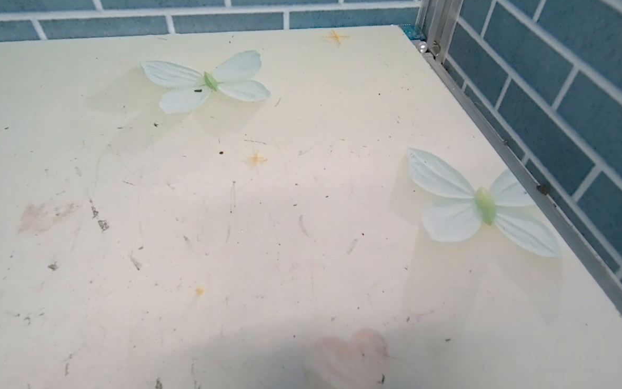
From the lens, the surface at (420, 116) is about 31.0 centimetres away.
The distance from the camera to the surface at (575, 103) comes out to 28.9 centimetres.
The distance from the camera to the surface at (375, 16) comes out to 42.3 centimetres.
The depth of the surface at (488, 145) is 28.9 centimetres.
